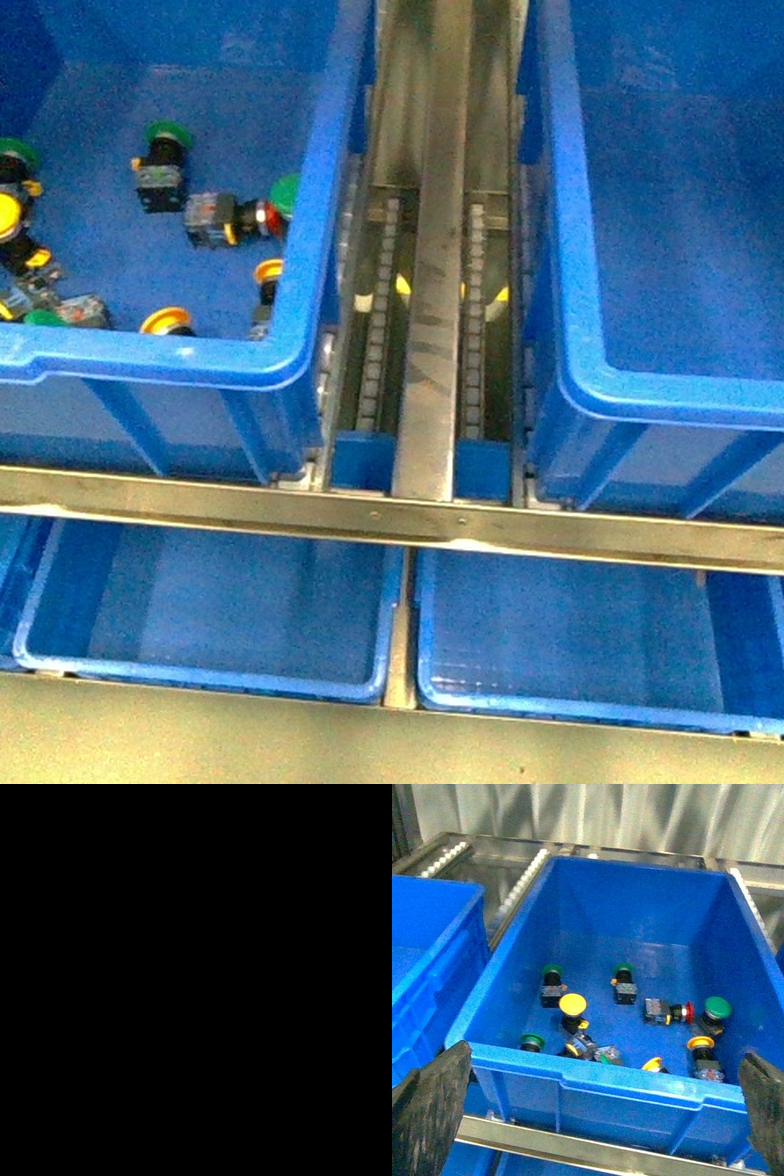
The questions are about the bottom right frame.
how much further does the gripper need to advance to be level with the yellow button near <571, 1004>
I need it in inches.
14.0 in
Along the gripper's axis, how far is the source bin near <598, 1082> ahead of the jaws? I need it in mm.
124 mm
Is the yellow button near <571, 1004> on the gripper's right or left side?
Left
